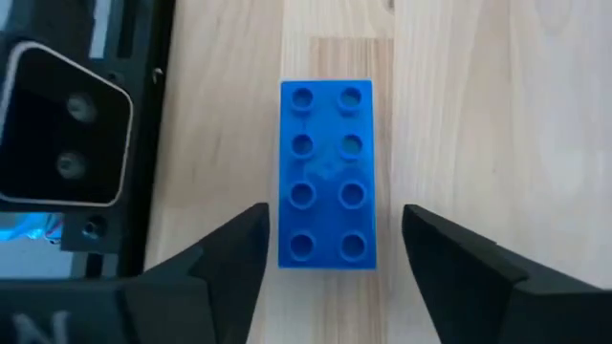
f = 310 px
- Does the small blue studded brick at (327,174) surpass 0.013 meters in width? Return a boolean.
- True
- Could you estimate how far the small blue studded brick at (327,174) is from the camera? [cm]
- 9.9 centimeters
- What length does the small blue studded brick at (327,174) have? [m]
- 0.060 meters
